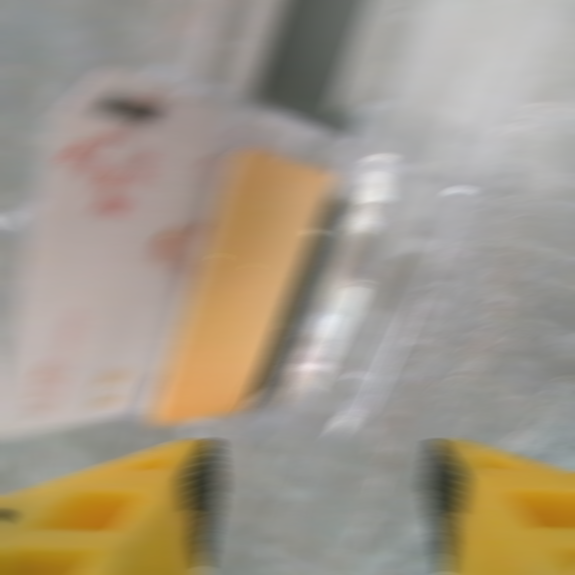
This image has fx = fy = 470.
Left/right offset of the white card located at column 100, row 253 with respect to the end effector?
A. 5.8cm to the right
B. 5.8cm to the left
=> B
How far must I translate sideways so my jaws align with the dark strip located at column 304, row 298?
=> 0.6cm to the left.
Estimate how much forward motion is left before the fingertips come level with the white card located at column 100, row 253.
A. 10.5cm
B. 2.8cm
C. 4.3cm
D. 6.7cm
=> C
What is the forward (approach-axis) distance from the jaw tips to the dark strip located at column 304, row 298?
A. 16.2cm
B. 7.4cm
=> B
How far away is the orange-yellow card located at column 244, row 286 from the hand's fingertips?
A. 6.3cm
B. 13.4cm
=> A
